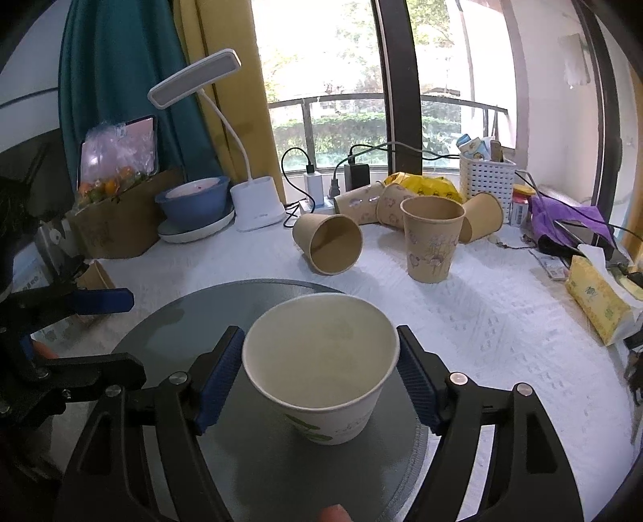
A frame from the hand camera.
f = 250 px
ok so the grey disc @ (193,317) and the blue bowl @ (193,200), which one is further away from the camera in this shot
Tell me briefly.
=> Probably the blue bowl.
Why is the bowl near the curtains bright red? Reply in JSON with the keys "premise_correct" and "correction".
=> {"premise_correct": false, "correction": "The bowl near the curtains is blue, not red."}
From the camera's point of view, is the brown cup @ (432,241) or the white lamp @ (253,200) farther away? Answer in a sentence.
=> The white lamp is the more distant one.
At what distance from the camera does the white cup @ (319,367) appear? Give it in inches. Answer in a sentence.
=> I'd say 5.7in.
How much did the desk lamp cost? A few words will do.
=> Can't tell from the photo.
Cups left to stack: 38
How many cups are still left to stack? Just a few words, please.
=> 38 cups
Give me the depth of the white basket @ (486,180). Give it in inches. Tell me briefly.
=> Depth: 13.3in.
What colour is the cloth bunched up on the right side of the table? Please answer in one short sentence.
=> The cloth is purple.
